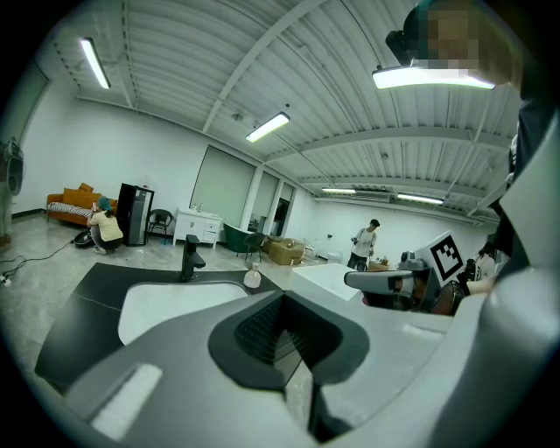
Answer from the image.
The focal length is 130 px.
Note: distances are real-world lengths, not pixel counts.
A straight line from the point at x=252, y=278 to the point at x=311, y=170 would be 3.79m long.
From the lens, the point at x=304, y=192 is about 4.89m away.
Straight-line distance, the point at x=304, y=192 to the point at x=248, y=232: 2.64m.
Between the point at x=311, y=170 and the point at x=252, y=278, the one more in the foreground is the point at x=252, y=278.
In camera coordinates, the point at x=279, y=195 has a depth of 4.41m.
